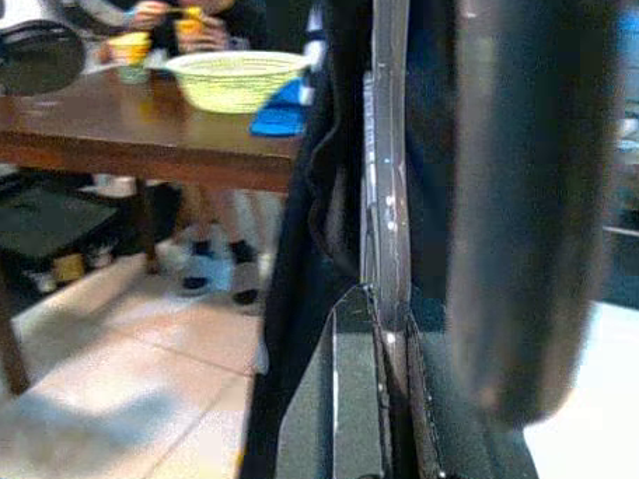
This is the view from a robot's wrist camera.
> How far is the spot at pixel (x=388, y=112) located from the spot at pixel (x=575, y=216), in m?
0.043 meters.
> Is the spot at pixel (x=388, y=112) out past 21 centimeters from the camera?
No.
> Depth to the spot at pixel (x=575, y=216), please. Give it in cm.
6.3 centimeters.
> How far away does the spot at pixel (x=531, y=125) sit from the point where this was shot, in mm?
60 millimeters.
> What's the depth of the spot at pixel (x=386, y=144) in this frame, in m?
0.098 meters.
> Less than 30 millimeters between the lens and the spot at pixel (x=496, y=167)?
No.
